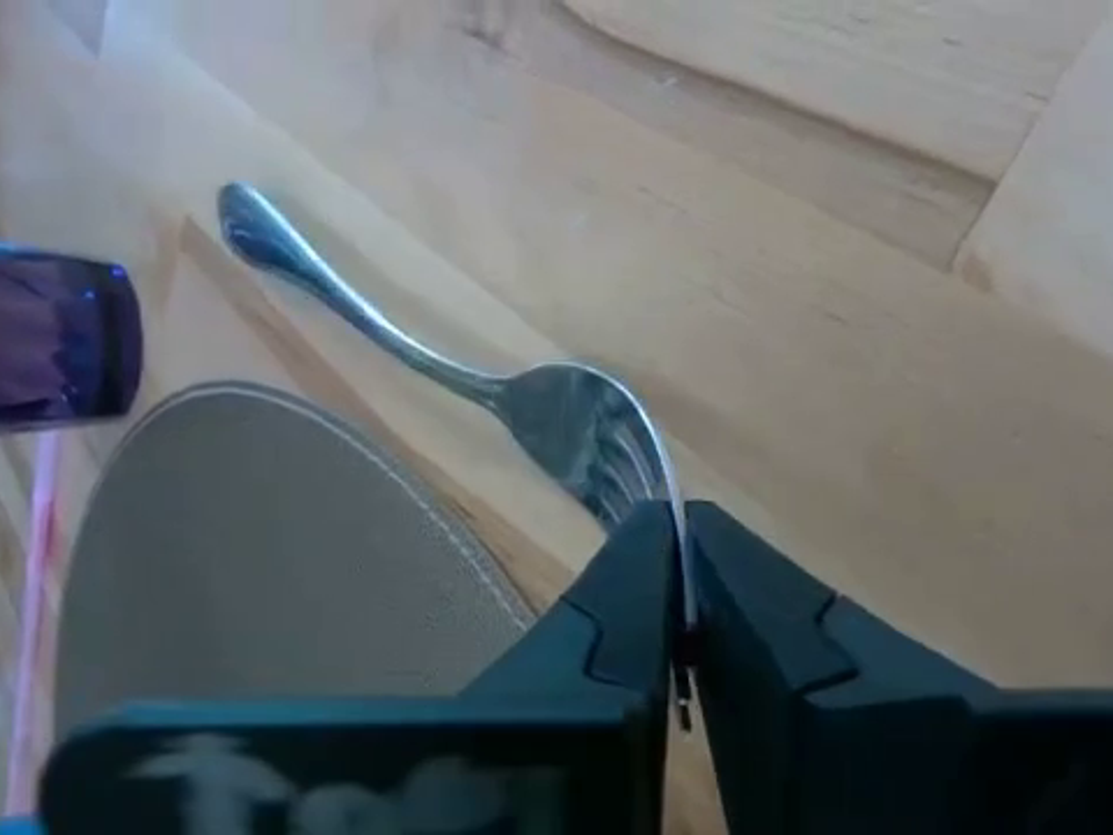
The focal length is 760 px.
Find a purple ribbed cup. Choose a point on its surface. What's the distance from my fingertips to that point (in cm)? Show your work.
Where the fingertips would meet: at (690, 540), depth ≈ 10.9 cm
Purple ribbed cup: at (12, 339), depth ≈ 23.9 cm
Forward = object depth - fingertip depth = 23.9 - 10.9 = 13.0 cm
Right of the fingertips ≈ -20.4 cm
Down from the fingertips ≈ -4.1 cm
Total distance = √(forward² + right² + down²) = √(13.0² + (-20.4)² + (-4.1)²) = 24.5 cm
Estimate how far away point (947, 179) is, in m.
0.10
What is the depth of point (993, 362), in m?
0.10
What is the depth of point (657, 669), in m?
0.06
